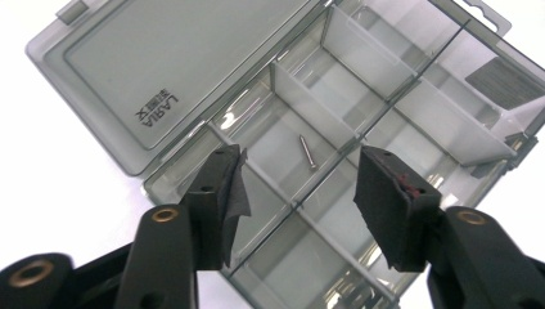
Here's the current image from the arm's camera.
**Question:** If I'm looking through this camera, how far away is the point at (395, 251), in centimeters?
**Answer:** It's roughly 7.9 cm from the lens.

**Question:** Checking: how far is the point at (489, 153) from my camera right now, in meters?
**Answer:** 0.152 m, roughly.

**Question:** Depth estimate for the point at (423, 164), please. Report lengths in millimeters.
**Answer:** Roughly 182 mm.

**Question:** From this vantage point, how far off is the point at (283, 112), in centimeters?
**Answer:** Around 19.0 cm.

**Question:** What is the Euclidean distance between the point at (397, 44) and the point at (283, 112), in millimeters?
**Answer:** Around 97 mm.

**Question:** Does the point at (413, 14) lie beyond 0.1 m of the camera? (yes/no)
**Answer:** Yes.

